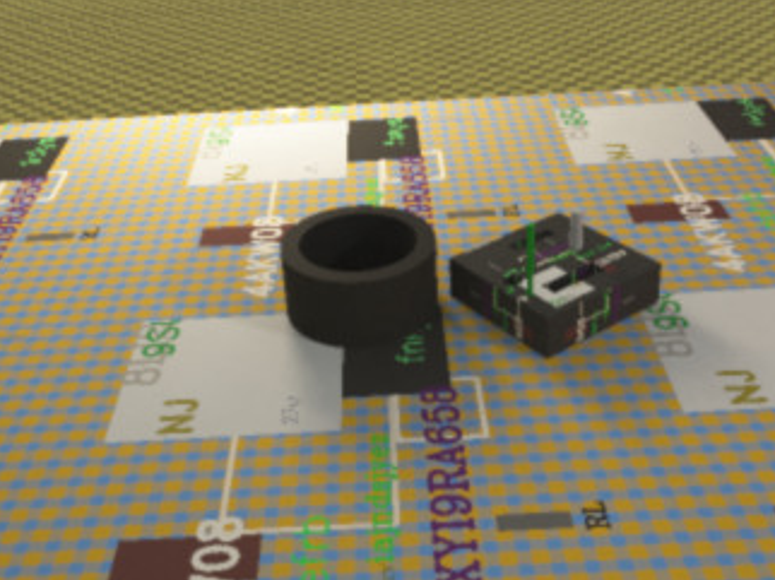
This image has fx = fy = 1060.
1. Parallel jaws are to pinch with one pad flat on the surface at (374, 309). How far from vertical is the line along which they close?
approx. 90°
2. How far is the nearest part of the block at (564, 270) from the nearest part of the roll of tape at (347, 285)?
approx. 0.9 centimeters
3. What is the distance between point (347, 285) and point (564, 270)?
approx. 14.0 centimeters
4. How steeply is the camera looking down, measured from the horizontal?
approx. 32°
